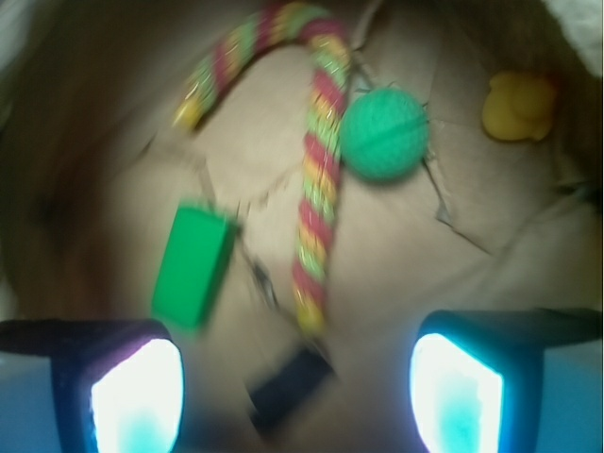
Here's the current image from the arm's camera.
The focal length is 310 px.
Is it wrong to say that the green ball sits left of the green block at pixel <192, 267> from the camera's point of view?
yes

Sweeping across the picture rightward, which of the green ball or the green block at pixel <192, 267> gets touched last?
the green ball

